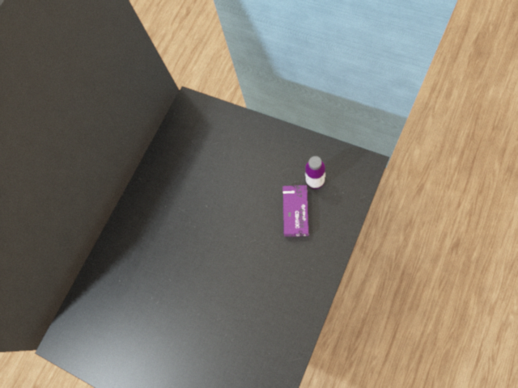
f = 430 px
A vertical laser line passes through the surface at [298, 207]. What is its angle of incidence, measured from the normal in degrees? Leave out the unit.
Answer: 0
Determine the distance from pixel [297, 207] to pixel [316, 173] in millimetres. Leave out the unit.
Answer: 109
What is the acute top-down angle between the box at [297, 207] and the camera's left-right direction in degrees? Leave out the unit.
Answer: 90
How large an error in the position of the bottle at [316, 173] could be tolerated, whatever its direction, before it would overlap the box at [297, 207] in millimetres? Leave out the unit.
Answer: 8
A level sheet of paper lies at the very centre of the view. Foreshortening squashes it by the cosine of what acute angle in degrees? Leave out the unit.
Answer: 20
